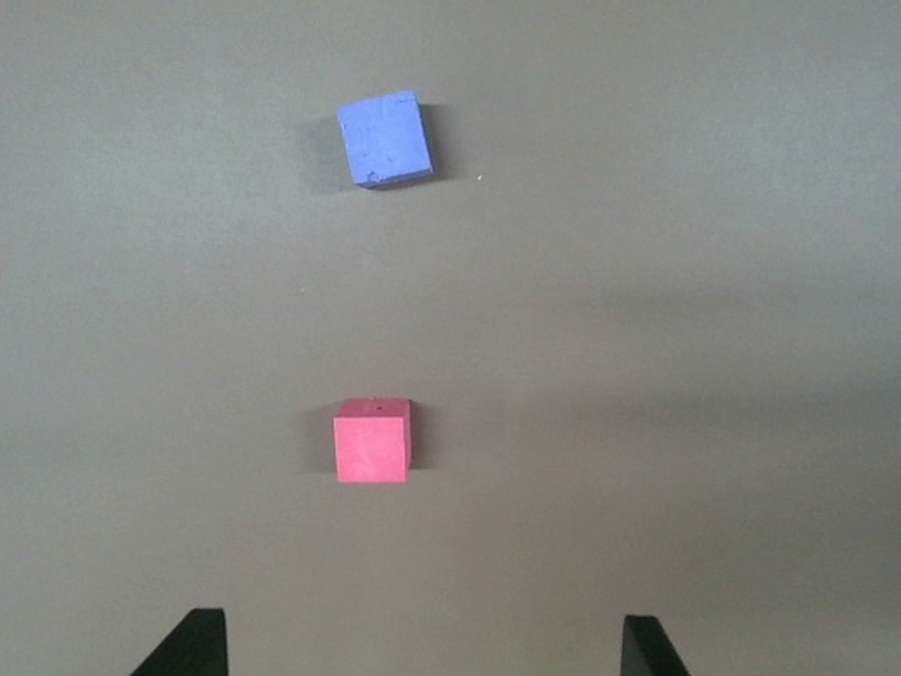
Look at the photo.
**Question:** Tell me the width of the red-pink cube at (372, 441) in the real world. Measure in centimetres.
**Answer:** It measures about 6.6 centimetres.

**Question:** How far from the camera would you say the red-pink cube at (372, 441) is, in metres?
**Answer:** Roughly 0.574 metres from the viewpoint.

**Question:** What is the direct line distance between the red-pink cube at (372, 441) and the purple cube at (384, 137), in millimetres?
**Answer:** About 245 millimetres apart.

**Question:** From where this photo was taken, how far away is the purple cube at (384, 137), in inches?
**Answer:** Roughly 20.1 inches from the viewpoint.

